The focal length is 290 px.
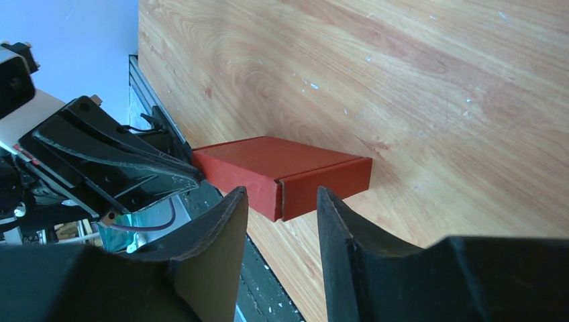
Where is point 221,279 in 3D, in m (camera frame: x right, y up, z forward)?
(-0.018, -0.036, 0.085)

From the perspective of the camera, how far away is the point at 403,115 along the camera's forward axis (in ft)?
0.592

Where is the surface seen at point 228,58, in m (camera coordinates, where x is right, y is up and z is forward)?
(-0.062, 0.117, 0.335)

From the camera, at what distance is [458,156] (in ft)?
0.522

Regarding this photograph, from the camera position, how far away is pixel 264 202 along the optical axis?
168 mm

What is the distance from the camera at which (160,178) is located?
0.240 m

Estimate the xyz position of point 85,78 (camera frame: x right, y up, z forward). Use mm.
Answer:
(-452, 186, 658)

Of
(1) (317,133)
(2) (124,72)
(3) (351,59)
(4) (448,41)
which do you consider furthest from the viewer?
(2) (124,72)

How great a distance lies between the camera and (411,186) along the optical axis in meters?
0.183

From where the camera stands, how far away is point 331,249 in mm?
95

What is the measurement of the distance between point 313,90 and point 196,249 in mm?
191

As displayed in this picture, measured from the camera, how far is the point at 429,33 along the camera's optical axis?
0.527 feet

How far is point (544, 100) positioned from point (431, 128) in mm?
51

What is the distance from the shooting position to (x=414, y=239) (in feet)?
0.618

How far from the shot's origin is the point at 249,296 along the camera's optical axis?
1.242 feet

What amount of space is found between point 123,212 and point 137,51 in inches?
22.04

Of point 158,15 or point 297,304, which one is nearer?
point 297,304

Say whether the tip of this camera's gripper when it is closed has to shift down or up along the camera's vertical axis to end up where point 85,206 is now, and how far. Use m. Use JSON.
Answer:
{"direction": "down", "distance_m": 0.023}

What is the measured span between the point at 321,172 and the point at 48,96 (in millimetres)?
231

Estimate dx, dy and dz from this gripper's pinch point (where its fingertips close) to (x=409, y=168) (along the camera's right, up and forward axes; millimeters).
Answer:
(87, 12, 33)

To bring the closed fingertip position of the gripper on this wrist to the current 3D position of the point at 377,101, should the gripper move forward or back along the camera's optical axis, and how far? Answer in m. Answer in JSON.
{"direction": "forward", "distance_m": 0.044}

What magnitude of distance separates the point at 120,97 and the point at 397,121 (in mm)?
744

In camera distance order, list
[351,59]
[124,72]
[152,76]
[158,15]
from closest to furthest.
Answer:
1. [351,59]
2. [158,15]
3. [152,76]
4. [124,72]

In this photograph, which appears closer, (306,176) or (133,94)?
(306,176)

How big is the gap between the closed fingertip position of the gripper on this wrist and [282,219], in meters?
0.023

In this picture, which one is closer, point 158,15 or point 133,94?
point 158,15
